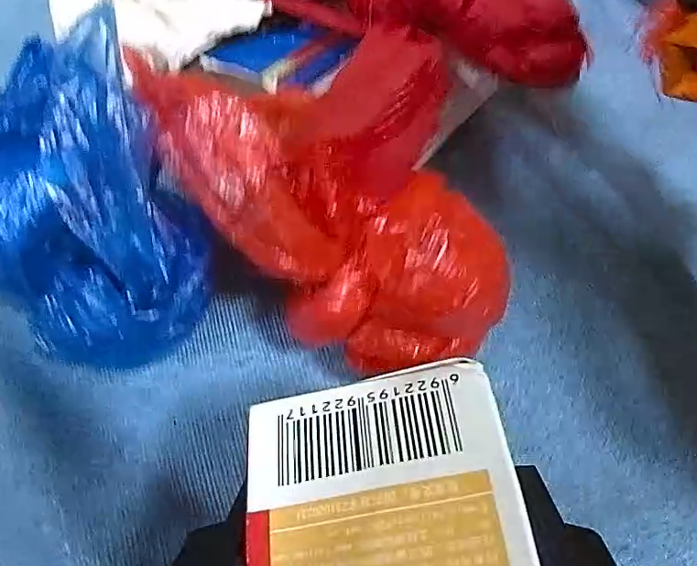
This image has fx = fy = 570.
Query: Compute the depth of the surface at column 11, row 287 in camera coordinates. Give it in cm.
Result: 13.5
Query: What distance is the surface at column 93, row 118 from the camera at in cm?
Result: 11.2
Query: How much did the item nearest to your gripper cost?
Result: I can't tell its price from the photo.
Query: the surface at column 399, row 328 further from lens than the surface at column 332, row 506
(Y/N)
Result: Y
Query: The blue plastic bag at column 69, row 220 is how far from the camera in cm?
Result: 12.1
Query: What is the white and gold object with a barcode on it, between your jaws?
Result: A small cardboard box.
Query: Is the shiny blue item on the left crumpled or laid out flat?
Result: It is crumpled up.
